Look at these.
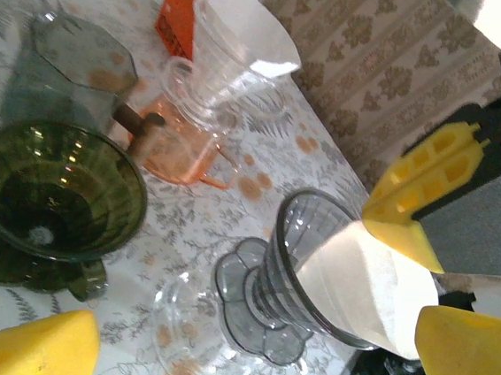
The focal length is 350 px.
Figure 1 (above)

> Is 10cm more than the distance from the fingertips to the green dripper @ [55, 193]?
No
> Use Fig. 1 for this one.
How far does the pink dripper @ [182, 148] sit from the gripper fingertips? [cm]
~28.7cm
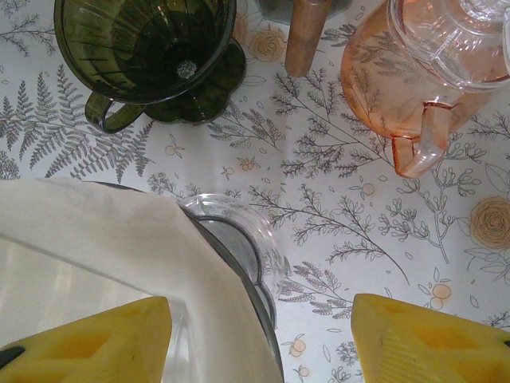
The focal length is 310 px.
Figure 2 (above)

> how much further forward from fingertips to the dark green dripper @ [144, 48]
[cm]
~18.3cm
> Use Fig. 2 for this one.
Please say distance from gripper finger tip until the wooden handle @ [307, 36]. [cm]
~15.6cm
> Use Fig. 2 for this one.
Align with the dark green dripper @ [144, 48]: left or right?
Left
